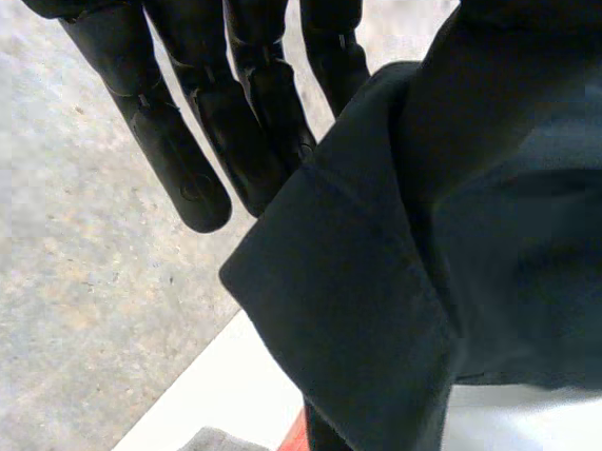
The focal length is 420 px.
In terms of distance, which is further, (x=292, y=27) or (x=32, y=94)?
(x=292, y=27)

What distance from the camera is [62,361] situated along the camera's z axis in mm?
502

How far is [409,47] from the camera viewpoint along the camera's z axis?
65.6cm

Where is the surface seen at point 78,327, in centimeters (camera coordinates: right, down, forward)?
(-26.7, 12.3, 50.6)

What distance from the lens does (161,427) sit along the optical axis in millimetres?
487

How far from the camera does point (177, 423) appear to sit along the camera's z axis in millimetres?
470

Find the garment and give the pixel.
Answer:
(505, 263)

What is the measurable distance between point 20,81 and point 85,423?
16.10 inches

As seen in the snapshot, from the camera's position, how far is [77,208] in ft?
1.619

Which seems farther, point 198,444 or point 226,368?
point 226,368

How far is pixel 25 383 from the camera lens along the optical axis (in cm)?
49.0

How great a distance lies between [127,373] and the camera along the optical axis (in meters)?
0.532

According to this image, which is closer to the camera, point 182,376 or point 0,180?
point 0,180

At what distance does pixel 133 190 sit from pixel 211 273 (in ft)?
0.478

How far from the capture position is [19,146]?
18.34 inches

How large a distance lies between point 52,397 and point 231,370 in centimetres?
22.3

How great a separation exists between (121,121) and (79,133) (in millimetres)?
48

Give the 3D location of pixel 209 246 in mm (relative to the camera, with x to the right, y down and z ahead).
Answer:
(-122, 27, 559)
